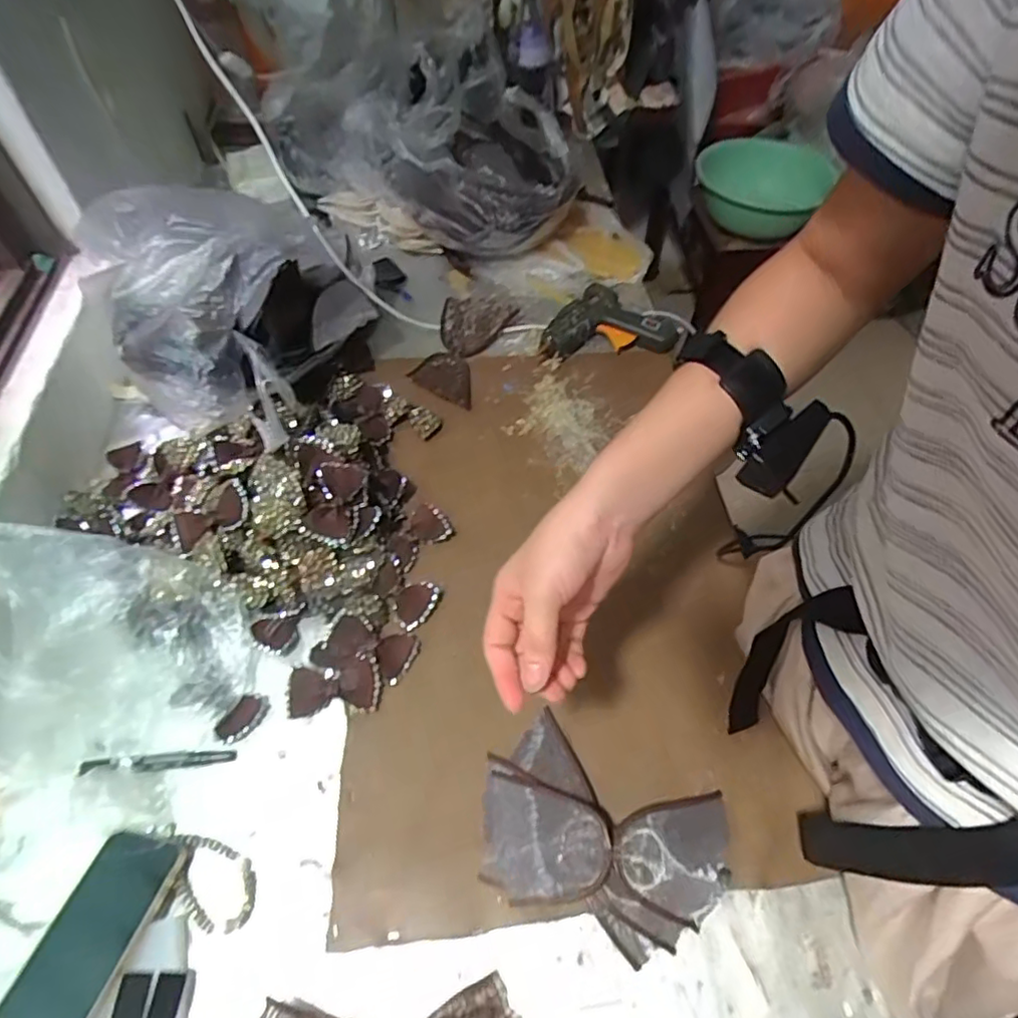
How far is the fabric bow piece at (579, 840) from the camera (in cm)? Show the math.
Edge pixels: (488, 761), (729, 882)
Actual span ≈ 23.6 cm
Span in pixels = sqrt((729 - 488)^2 + (882 - 761)^2) = 270 px
Focal length ≈ 620 px
Distance = focal length * actual span / span in pixels = 620 * 23.6 / 270 = 54.2 cm
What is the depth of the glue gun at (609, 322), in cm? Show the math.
Edge pixels: (540, 339), (680, 328)
Actual span ≈ 21.4 cm
Span in pixels = sqrt((680 - 540)^2 + (339 - 328)^2) = 140 px
Distance = focal length * actual span / span in pixels = 620 * 21.4 / 140 = 94.8 cm
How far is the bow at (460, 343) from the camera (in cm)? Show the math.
Edge pixels: (495, 294), (443, 400)
Actual span ≈ 17.4 cm
Span in pixels = sqrt((495 - 443)^2 + (400 - 294)^2) = 118 px
Distance = focal length * actual span / span in pixels = 620 * 17.4 / 118 = 91.4 cm
